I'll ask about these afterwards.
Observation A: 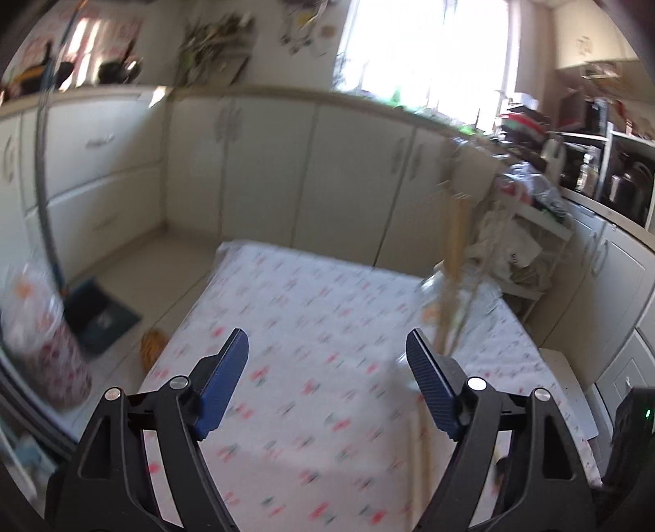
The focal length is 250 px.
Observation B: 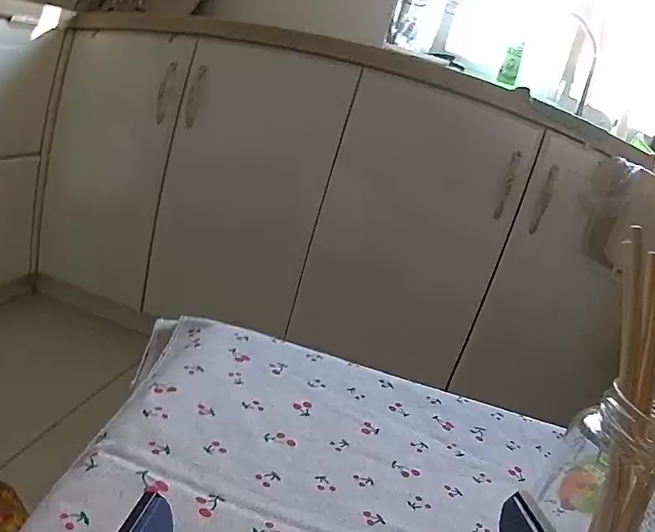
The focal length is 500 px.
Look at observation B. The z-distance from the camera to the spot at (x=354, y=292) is 103.5 cm.
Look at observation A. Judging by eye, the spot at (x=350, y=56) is 114.4 cm from the camera.
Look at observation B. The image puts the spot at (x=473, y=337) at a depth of 99.4 cm.
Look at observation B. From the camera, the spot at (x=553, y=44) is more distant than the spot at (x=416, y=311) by 36.4 cm.
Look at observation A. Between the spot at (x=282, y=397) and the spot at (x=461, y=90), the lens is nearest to the spot at (x=282, y=397).
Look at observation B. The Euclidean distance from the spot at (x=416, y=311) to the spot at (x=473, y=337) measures 13.5 cm.
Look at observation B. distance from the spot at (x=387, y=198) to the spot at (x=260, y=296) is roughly 34.9 cm
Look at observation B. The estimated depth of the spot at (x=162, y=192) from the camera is 108.2 cm.
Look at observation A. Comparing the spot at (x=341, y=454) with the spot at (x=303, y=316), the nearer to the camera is the spot at (x=341, y=454).
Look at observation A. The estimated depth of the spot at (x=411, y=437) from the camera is 17.4 cm.
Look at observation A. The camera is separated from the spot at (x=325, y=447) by 15.8 cm.
